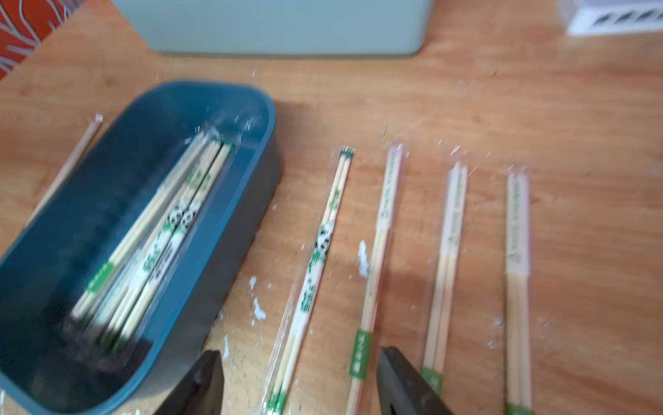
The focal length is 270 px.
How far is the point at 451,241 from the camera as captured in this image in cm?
21.7

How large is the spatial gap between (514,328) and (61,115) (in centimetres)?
59.9

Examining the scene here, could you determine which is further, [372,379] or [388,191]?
[388,191]

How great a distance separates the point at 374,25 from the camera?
0.958 ft

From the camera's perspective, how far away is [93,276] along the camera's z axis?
0.731 feet

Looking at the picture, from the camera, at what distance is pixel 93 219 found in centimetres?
23.2

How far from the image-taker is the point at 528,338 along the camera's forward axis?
186 mm

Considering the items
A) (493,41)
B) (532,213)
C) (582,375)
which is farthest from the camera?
(493,41)

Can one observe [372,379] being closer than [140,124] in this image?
Yes

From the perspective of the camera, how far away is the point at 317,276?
214 mm

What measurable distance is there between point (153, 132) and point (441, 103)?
0.297 meters

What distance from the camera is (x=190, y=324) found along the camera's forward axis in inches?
6.51

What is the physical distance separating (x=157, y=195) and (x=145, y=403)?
16.9cm

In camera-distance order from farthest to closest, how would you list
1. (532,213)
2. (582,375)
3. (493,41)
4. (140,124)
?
(493,41)
(140,124)
(532,213)
(582,375)

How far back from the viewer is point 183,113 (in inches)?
10.85

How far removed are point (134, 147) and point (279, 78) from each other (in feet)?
0.601

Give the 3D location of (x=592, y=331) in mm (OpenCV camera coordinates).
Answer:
(156, 70, 186)

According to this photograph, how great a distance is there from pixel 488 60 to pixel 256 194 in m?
0.275

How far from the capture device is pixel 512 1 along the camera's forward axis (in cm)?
34.8

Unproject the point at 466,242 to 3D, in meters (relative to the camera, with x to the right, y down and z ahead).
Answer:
(0.099, 0.025, 0.219)

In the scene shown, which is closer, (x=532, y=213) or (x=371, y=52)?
(x=532, y=213)

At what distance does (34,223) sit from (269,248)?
7.43 inches

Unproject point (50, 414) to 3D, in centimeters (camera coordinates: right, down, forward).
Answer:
(-14.6, 10.1, 12.6)
